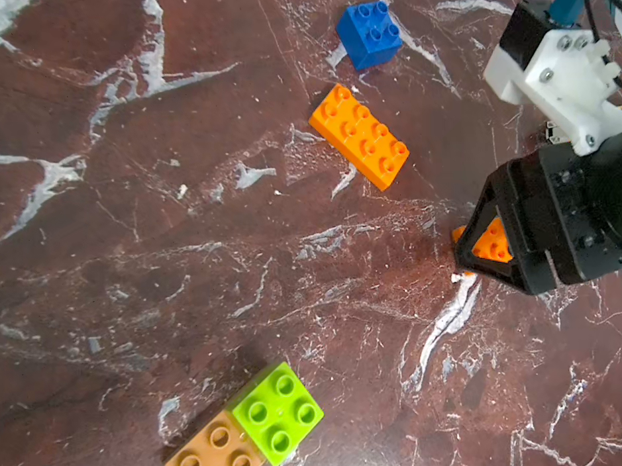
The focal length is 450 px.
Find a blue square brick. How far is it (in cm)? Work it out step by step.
Pixel: (369, 34)
Edges: (343, 46), (393, 21)
Span in the image = sqrt((393 - 343)^2 + (46 - 21)^2) = 56 px
Actual span: about 3.7 cm
Depth = focal length * actual span / span in the image = 450 * 3.7 / 56 = 29.7 cm
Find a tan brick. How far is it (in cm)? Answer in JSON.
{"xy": [214, 465], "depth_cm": 20.5}
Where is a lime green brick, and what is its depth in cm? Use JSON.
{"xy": [280, 415], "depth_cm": 20.4}
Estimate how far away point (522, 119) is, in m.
0.378
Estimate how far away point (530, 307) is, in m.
0.333
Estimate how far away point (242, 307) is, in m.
0.237
